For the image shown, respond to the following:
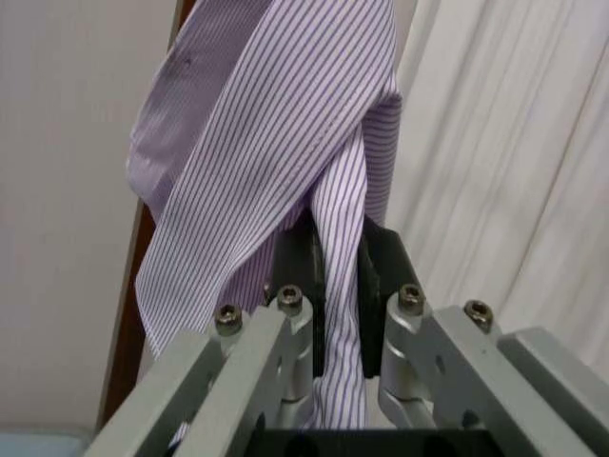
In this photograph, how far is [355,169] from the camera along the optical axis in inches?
4.70

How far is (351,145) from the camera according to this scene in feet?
0.399

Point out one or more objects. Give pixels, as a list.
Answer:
- shirt (276, 114)

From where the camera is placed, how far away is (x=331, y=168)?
0.399 feet
